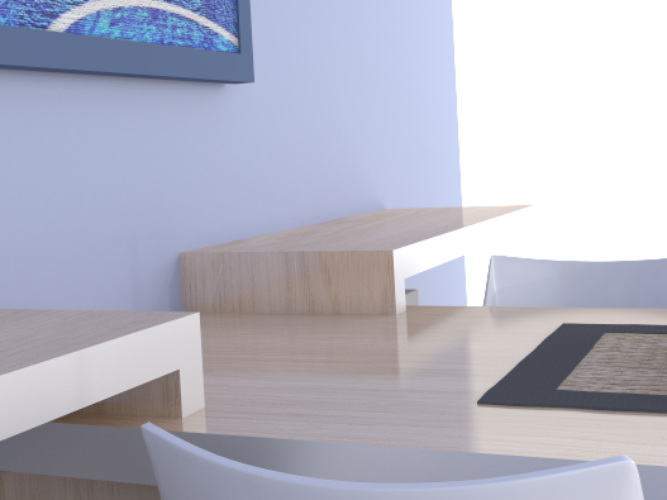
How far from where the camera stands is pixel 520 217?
3137 millimetres

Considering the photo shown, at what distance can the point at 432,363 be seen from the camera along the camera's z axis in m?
1.66

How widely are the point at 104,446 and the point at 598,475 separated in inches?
26.5

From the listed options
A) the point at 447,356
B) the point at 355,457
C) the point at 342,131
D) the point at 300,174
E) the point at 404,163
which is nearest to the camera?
the point at 355,457

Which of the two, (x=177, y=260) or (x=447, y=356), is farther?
(x=177, y=260)

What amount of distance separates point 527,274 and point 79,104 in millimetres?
1024

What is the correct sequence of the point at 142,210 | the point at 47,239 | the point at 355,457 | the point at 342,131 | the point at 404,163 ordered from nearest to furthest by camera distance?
the point at 355,457
the point at 47,239
the point at 142,210
the point at 342,131
the point at 404,163

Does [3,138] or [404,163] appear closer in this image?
[3,138]

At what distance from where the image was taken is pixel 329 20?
309 centimetres

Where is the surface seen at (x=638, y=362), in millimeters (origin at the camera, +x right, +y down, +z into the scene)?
(417, 153, 1600)

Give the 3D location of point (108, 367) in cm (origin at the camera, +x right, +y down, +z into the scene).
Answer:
(-25, 13, 123)

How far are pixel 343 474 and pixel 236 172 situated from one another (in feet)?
4.56

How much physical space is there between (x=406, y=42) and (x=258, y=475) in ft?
9.64

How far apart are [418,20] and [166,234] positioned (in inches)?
74.0

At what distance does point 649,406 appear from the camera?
1337mm

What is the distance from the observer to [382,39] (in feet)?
11.5

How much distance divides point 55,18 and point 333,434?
35.4 inches

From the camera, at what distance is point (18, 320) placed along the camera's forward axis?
1415mm

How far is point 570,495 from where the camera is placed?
0.89 metres

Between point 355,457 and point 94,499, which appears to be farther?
point 94,499

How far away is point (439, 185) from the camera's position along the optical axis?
4.05 metres

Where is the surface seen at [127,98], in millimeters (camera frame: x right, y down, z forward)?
(-395, -291, 2118)

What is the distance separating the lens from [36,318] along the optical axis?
4.69 feet
